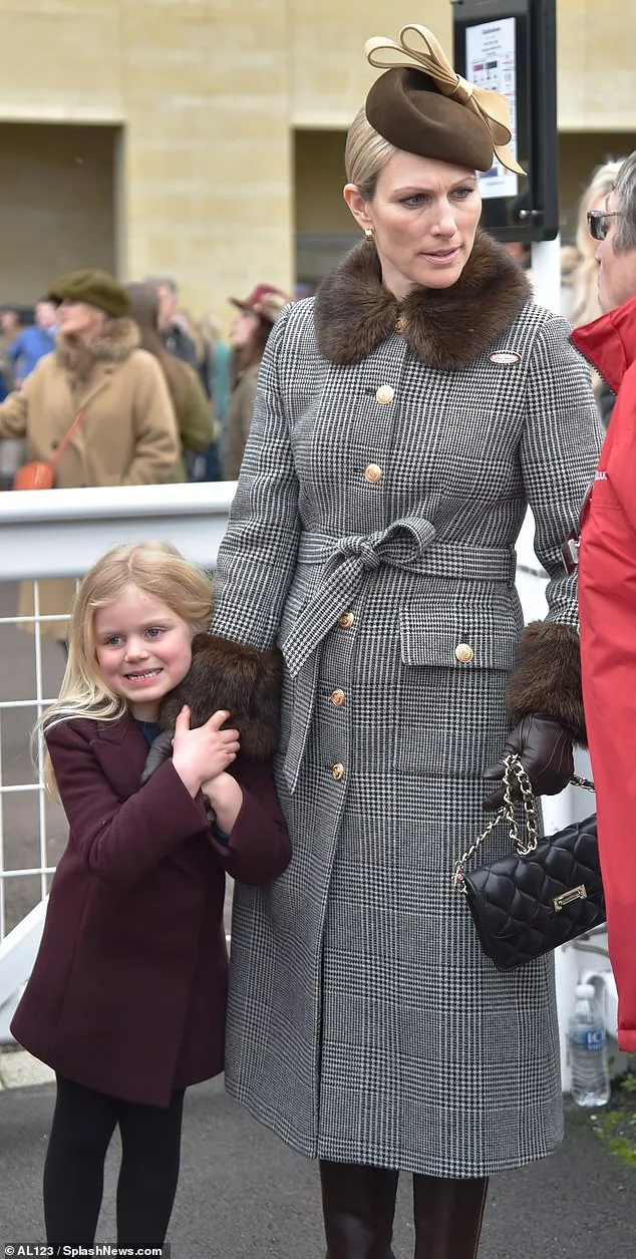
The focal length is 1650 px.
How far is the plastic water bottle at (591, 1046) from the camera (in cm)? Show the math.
Opposite edges: (583, 982), (591, 1108)
Real size: about 27.7 cm
Size in pixels = sqrt((591 - 583)^2 + (1108 - 982)^2) = 126 px
Distance from the camera = focal length * real size / size in pixels = 1650 * 27.7 / 126 = 362.7 cm
